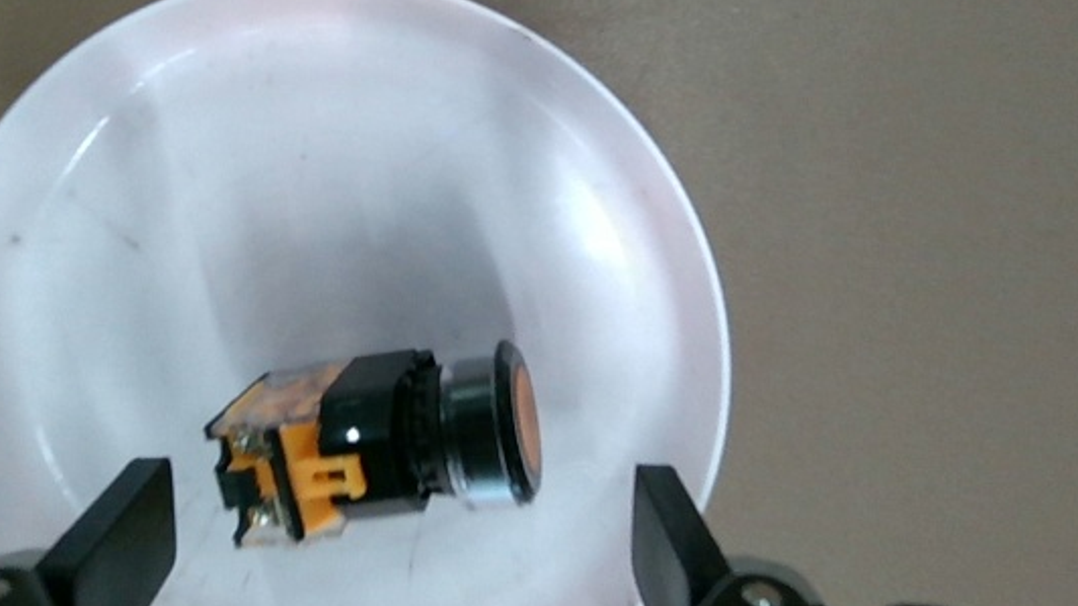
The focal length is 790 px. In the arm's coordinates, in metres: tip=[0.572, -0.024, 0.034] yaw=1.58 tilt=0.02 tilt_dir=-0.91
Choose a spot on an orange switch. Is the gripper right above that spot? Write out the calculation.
Orange switch: at (377, 438)
Spot straight below the gripper: (411, 483)
Gap right in the image: about -0.006 m
Gap up in the image: about 0.011 m
Image right, in the arm's axes = (cos(yaw), sin(yaw)) = (cos(1.58), sin(1.58)) = (-0.009, 1.000)
Image up, in the arm's axes = (-sin(yaw), cos(yaw)) = (-1.000, -0.009)
Move = gap right * image right + gap up * image up = -0.006 * (-0.009, 1.000) + 0.011 * (-1.000, -0.009) = (-0.011, -0.006) m
New position = tip + move = (0.572, -0.024) + (-0.011, -0.006) = (0.561, -0.030) m
Length of the move = sqrt((-0.011)^2 + (-0.006)^2) = 0.013 m
Lined up (within 0.02 m)? 0.013 < 0.02, so yes
